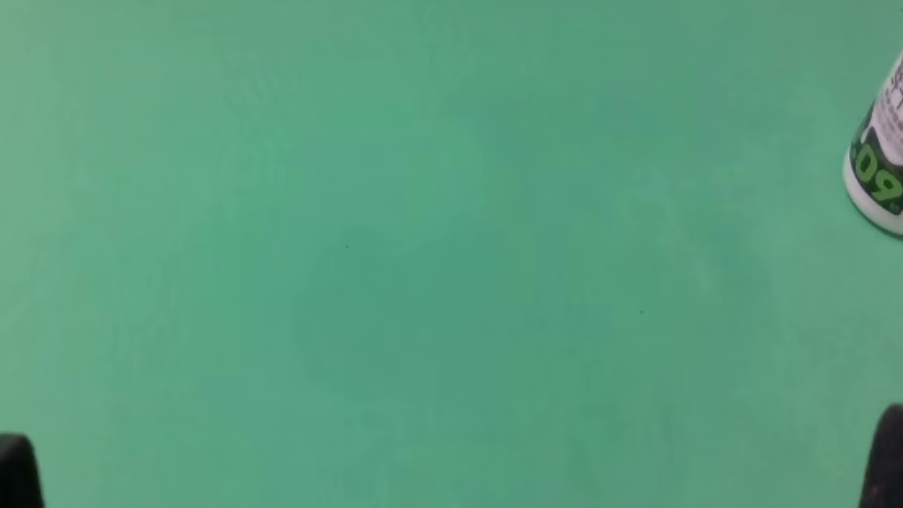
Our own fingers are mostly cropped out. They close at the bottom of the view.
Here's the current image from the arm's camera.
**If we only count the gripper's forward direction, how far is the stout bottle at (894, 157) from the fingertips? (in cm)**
25.5

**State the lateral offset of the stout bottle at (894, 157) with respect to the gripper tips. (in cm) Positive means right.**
17.8

